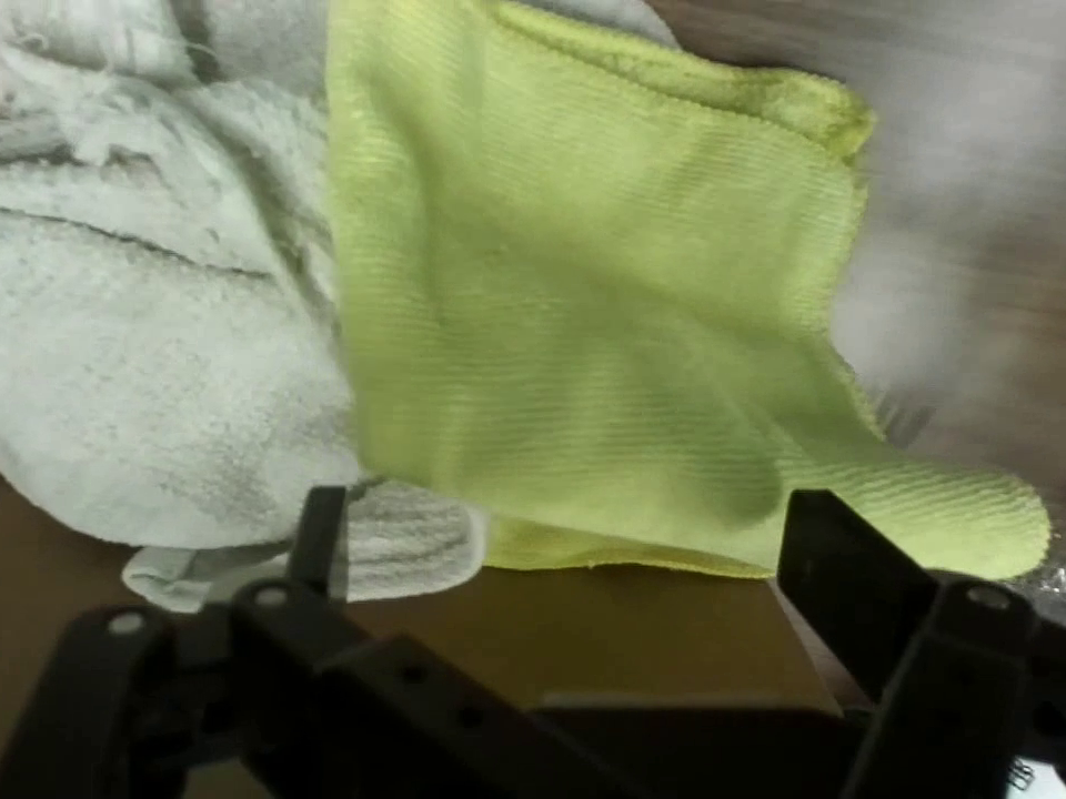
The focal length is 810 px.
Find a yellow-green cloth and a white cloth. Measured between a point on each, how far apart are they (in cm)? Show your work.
Yellow-green cloth: pixel (601, 186), depth ≈ 19.6 cm
White cloth: pixel (78, 314), depth ≈ 19.5 cm
Difference in the image plane ≈ 12.9 cm
Depth difference = 19.6 − 19.5 = 0.1 cm
Straight-line distance = √(difference in the image plane² + depth difference²) = √(12.9² + 0.1²) = 12.9 cm
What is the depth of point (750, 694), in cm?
23.7
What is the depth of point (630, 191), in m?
0.198
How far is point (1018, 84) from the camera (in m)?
0.217
